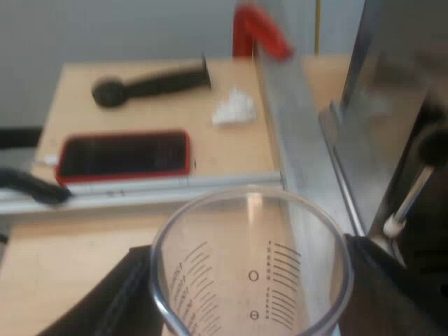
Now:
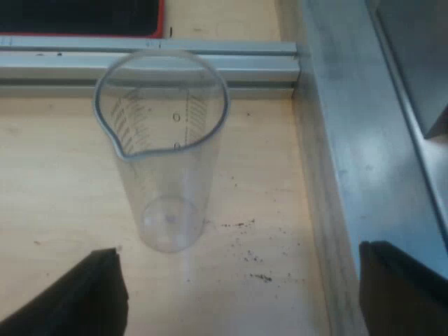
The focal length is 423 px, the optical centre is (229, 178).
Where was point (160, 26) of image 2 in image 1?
[188, 164]
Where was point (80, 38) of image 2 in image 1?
[136, 181]
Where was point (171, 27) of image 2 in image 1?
[195, 161]
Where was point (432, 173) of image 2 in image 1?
hidden
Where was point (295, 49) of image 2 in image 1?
[279, 177]
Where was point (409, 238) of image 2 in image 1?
hidden
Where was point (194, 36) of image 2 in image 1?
[211, 165]
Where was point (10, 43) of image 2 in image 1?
[92, 189]
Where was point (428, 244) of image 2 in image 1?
hidden
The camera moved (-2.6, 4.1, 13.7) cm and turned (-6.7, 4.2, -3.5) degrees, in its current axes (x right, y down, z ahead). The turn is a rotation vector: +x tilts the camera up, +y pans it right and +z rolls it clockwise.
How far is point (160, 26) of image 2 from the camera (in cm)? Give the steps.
Match in image 1: (188, 164)
Lens distortion: small
Without the rotation = (188, 164) rotated by (6.7, -4.2, 3.5) degrees = (158, 110)
Parallax in y = 110 − 26 = 84 px
Pixels from centre = 110 − 178 = -68 px
Depth = (focal length × move down − pixels from centre × move ahead) ÷ parallax = (423 × 4.1 − (-68) × 13.7) ÷ 84 = (1734.3 − (-931.6)) ÷ 84 = 2665.9 ÷ 84 = 31.7 cm
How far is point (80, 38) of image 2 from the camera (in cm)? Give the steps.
Match in image 1: (136, 181)
Lens distortion: small
Without the rotation = (136, 181) rotated by (6.7, -4.2, 3.5) degrees = (104, 124)
Parallax in y = 124 − 38 = 86 px
Pixels from centre = 124 − 178 = -54 px
Depth = (focal length × move down − pixels from centre × move ahead) ÷ parallax = (423 × 4.1 − (-54) × 13.7) ÷ 86 = (1734.3 − (-739.8)) ÷ 86 = 2474.1 ÷ 86 = 28.8 cm
